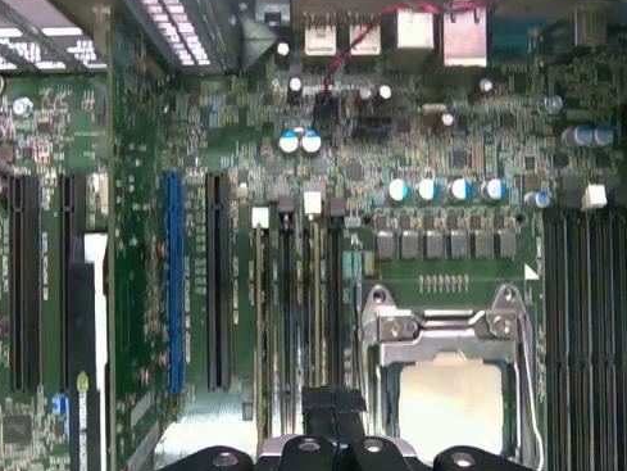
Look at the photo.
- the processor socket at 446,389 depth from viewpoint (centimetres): 21.4
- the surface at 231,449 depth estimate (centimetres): 11.2
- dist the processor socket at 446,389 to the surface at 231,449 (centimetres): 12.7
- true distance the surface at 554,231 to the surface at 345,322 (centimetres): 9.7
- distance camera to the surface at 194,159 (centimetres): 21.5
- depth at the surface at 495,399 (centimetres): 21.5
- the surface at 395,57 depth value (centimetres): 20.3
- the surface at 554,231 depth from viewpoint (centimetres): 21.9
